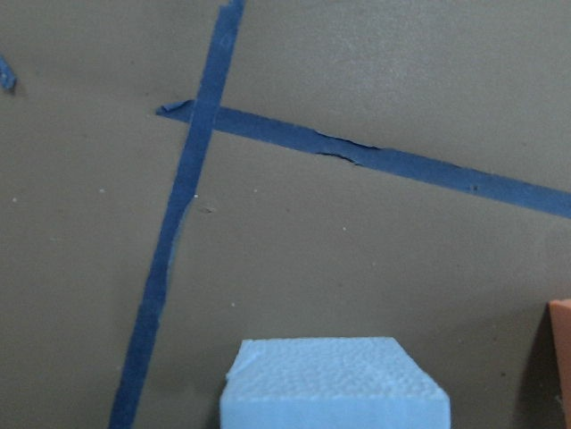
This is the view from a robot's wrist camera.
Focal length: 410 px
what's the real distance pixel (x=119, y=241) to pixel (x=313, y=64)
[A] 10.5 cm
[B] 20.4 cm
[A] 10.5 cm
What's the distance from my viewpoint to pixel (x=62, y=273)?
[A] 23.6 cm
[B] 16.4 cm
[B] 16.4 cm
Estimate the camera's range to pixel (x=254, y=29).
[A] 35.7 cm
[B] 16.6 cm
[B] 16.6 cm
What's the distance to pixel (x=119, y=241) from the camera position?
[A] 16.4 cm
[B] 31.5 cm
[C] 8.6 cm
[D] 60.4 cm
[A] 16.4 cm
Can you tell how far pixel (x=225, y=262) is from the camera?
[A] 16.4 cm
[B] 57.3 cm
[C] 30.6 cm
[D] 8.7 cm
[A] 16.4 cm
